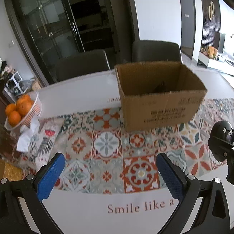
(1) What's the camera's distance to the patterned runner near 108,144?
A. 51.4 centimeters B. 33.0 centimeters
Solution: B
(2) If I drew a straight line from the patterned runner near 108,144 to pixel 176,125, how long would it be?
A. 23.4 centimeters B. 12.8 centimeters
Solution: A
(3) Depth reading at pixel 127,99?
A. 22.7 centimeters B. 14.6 centimeters
Solution: A
(4) I'd like the distance from the camera to pixel 165,128.
A. 33.6 centimeters B. 57.3 centimeters
Solution: A
(5) Let me know the depth of pixel 124,28.
A. 81.2 centimeters B. 57.6 centimeters C. 114.5 centimeters
Solution: C
(6) For my depth test, please say which of pixel 176,125 and pixel 110,63 is the farther object.
A. pixel 176,125 B. pixel 110,63
Solution: B
